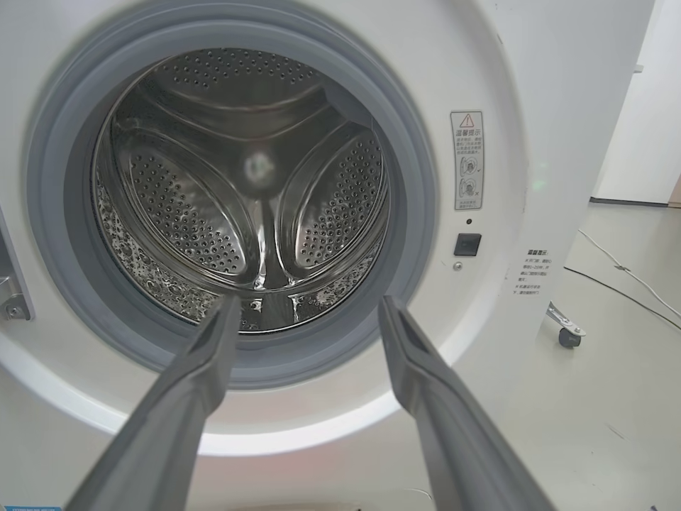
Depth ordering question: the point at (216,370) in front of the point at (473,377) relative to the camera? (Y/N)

Y

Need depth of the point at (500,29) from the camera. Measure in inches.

9.6 inches

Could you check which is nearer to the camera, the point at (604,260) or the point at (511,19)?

the point at (511,19)

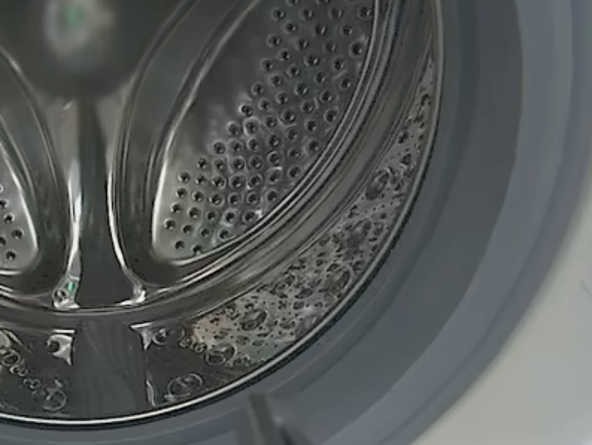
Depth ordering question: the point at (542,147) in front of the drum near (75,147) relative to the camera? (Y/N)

Y

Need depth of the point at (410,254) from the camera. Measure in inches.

12.0 inches

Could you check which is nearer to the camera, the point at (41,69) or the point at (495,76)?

the point at (495,76)

